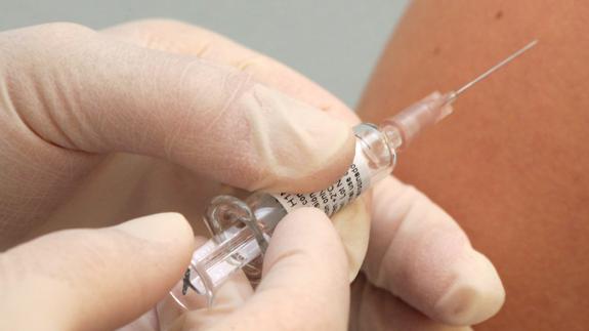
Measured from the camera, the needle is 6.5 inches away.
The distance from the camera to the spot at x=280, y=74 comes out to 6.9 inches.
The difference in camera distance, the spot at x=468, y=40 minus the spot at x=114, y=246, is 1.9 inches.
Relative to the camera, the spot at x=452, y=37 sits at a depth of 7.1 inches.
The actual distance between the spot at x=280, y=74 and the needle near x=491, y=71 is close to 1.6 inches.
